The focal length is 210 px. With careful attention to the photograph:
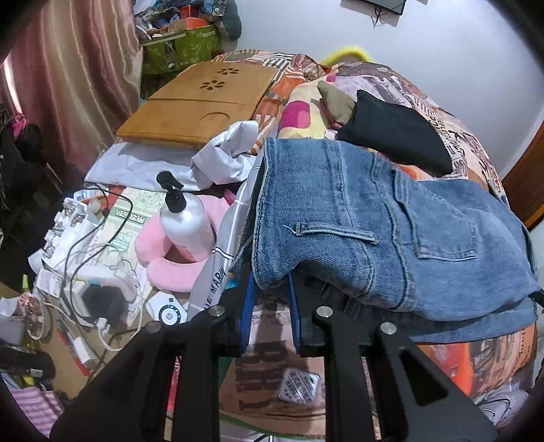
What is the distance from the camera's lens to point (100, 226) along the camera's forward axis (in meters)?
0.352

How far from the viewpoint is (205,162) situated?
1.174 ft

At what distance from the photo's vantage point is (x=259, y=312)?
5.78 inches

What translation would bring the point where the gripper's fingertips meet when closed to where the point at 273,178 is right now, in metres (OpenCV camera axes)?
(0.001, -0.066, 0.027)

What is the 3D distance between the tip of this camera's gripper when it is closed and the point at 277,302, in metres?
0.037

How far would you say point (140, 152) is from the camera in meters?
0.455

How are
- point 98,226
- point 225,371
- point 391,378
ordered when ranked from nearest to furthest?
point 391,378 → point 225,371 → point 98,226

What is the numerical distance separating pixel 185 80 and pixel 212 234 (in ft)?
1.848

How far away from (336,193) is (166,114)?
0.481 meters

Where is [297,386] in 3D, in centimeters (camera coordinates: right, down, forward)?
(1.8, 12.1, 11.6)

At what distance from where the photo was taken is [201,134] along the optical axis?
1.289 ft

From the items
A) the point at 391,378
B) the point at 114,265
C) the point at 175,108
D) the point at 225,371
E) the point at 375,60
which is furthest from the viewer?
the point at 375,60

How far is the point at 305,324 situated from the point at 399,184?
182 millimetres

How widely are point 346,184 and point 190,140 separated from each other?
0.345 m

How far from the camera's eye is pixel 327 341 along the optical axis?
63mm

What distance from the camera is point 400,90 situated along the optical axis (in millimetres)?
544

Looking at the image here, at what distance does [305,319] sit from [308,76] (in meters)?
1.031

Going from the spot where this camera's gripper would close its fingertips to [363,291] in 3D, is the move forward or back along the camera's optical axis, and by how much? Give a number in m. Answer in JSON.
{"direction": "back", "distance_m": 0.019}

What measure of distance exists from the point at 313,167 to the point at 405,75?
1.711 metres

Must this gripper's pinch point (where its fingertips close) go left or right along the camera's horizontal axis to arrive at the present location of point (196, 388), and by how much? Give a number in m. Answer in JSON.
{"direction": "left", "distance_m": 0.021}

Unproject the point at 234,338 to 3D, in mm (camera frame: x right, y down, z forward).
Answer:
(-14, 43, 66)

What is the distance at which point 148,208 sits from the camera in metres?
0.387

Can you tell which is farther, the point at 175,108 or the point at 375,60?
the point at 375,60

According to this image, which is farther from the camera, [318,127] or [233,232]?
[318,127]

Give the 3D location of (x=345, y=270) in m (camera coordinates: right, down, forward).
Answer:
(0.041, 0.029, 0.113)

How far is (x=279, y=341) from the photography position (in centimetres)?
13.6
